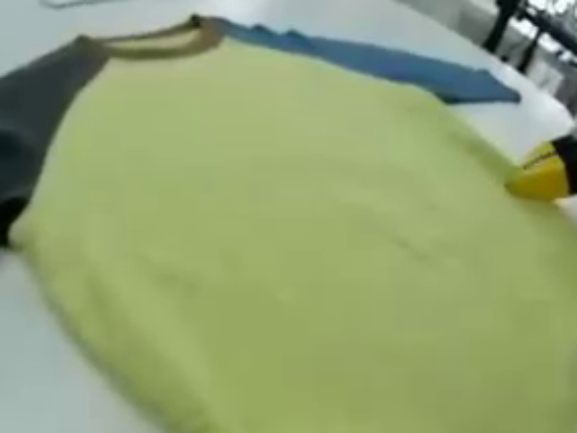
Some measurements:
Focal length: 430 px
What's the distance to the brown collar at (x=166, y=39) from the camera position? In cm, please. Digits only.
34.1

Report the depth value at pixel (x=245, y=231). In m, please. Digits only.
0.190

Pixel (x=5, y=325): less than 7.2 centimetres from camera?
Nope

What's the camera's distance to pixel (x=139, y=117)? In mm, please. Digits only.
239

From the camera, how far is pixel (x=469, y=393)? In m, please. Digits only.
0.157

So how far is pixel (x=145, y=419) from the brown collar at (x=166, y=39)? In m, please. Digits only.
0.316

